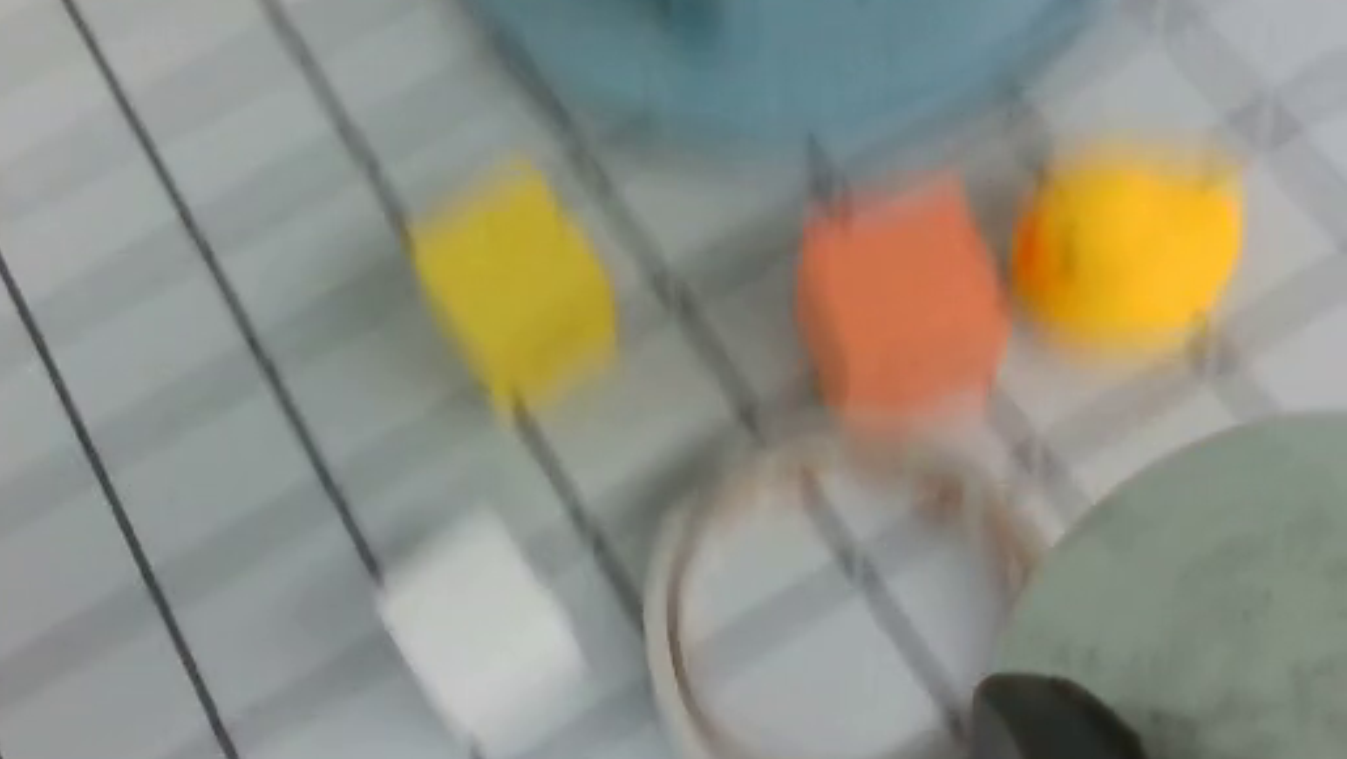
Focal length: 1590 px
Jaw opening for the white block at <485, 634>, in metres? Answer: It measures about 0.034 metres.
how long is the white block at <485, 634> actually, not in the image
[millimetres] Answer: That's around 50 millimetres.
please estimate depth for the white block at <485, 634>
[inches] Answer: That's 13.4 inches.
